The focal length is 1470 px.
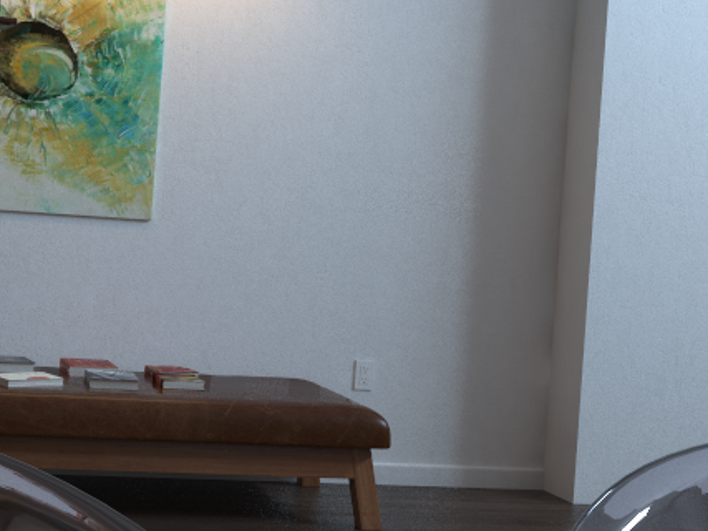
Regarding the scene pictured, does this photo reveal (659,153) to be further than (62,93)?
Yes

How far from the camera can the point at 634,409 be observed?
252 inches

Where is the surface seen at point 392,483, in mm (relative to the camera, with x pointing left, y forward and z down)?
(-157, 6399, 933)

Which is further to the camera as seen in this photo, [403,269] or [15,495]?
[403,269]

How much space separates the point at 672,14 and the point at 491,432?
1.95 metres

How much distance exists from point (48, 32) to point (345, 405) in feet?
6.35

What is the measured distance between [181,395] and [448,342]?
5.14ft

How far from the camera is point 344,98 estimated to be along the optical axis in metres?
6.26

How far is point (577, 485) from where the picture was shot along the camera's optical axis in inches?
250

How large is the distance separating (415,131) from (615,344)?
4.03 feet

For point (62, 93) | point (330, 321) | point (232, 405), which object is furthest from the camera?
point (330, 321)

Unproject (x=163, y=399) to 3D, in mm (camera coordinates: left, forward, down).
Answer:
(678, 5205, 475)

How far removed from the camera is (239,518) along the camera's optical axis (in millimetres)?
5421

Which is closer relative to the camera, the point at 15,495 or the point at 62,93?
the point at 15,495

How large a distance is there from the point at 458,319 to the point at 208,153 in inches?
51.9

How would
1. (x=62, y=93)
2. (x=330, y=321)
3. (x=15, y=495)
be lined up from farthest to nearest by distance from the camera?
1. (x=330, y=321)
2. (x=62, y=93)
3. (x=15, y=495)

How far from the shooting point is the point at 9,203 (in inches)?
230

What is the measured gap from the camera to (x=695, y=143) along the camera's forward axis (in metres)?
6.43

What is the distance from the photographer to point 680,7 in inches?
251

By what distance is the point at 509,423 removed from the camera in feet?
21.5

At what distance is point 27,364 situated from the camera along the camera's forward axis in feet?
18.2

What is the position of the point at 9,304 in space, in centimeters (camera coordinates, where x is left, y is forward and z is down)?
(140, 587, 16)

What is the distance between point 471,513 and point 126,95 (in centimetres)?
217
